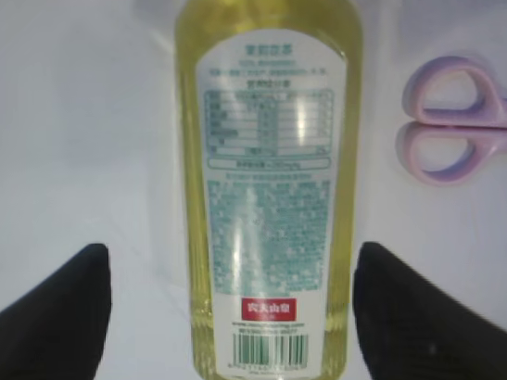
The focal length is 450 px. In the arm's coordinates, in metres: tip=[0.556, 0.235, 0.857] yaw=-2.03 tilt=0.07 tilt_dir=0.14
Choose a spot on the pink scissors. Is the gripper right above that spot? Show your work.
Pink scissors: at (488, 125)
Going straight down, the gripper lands at: (236, 239)
Gap right in the picture ≈ 0.103 m
Gap up in the picture ≈ 0.024 m
Picture right, in the arm's axes = (cos(yaw), sin(yaw)) = (cos(-2.03), sin(-2.03)) = (-0.443, -0.896)
Picture up, in the arm's axes = (-sin(yaw), cos(yaw)) = (0.896, -0.443)
Move = gap right × picture right + gap up × picture up = 0.103 × (-0.443, -0.896) + 0.024 × (0.896, -0.443) = (-0.024, -0.103) m
Goal = tip + move = (0.556, 0.235) + (-0.024, -0.103) = (0.532, 0.132) m
Length of the move = √((-0.024)² + (-0.103)²) = 0.106 m
Lined up (within 0.02 m)? 0.106 ≥ 0.02, so no
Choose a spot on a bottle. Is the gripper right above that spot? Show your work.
Bottle: at (268, 34)
Going straight down, the gripper lands at: (236, 239)
Gap right in the picture ≈ 0.008 m
Gap up in the picture ≈ 0.063 m
Picture right, in the arm's axes = (cos(yaw), sin(yaw)) = (cos(-2.03), sin(-2.03)) = (-0.443, -0.896)
Picture up, in the arm's axes = (-sin(yaw), cos(yaw)) = (0.896, -0.443)
Move = gap right × picture right + gap up × picture up = 0.008 × (-0.443, -0.896) + 0.063 × (0.896, -0.443) = (0.053, -0.035) m
Goal = tip + move = (0.556, 0.235) + (0.053, -0.035) = (0.609, 0.200) m
Length of the move = √(0.053² + (-0.035)²) = 0.064 m
Lined up (within 0.02 m)? 0.064 ≥ 0.02, so no
